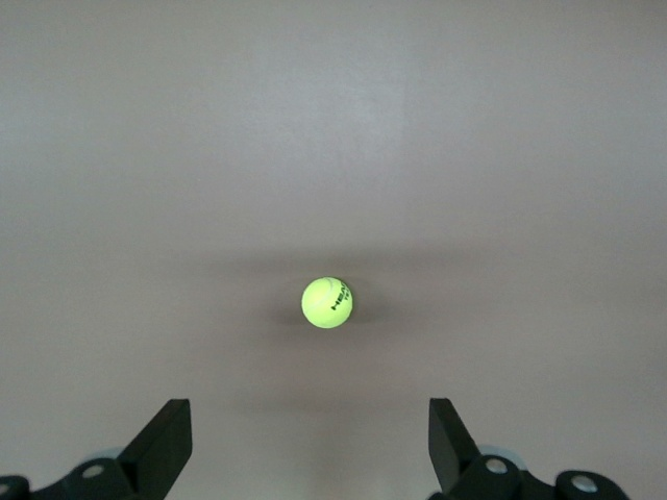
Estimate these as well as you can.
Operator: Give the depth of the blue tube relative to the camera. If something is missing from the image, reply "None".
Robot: None
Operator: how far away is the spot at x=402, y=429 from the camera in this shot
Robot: 60.3 centimeters
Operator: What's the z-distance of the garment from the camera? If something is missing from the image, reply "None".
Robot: None
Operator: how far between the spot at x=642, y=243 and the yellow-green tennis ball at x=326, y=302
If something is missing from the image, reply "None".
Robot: 43.5 centimeters
